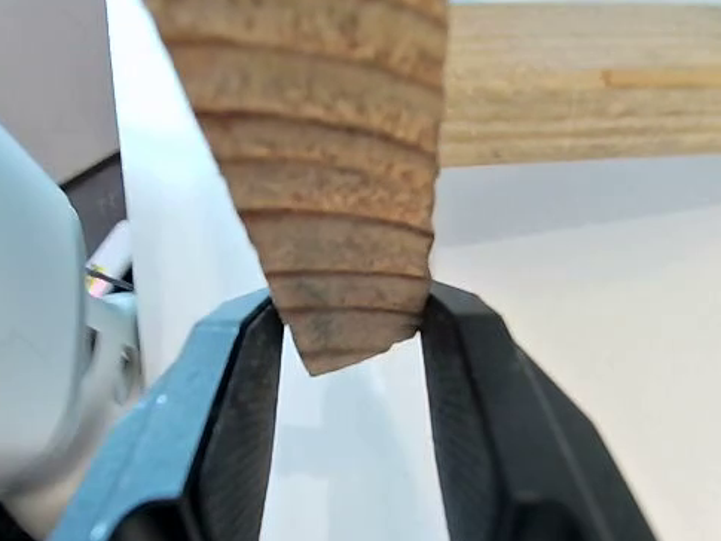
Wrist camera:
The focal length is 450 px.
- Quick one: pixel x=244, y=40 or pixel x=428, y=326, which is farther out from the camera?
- It would be pixel x=428, y=326.
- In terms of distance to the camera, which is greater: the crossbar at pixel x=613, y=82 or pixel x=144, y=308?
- Pixel x=144, y=308.
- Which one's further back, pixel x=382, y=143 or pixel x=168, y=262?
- Pixel x=168, y=262 is the more distant one.
